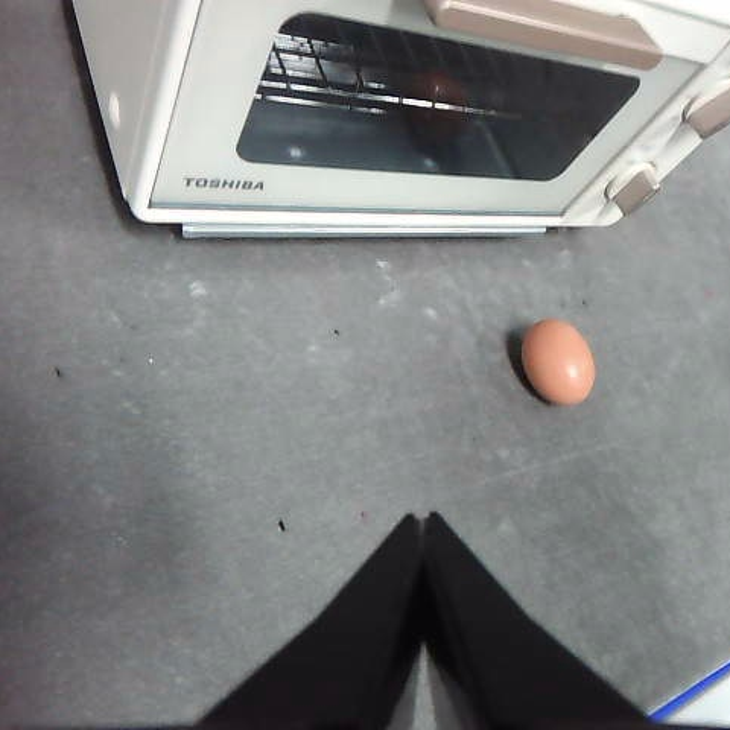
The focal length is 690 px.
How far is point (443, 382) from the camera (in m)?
0.429
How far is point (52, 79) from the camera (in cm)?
40.2
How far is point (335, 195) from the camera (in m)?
0.393
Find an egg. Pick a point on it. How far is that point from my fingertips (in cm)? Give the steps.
Where the fingertips would meet: at (429, 531), depth ~ 12.3 cm
Egg: at (555, 353), depth ~ 44.6 cm
Forward = object depth - fingertip depth = 44.6 - 12.3 = 32.3 cm
Right of the fingertips ~ 8.4 cm
Down from the fingertips ~ -3.8 cm
Total distance = sqrt(forward**2 + right**2 + down**2) = sqrt(32.3**2 + 8.4**2 + (-3.8)**2) = 33.6 cm
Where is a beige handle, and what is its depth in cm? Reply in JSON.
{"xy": [555, 26], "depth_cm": 29.3}
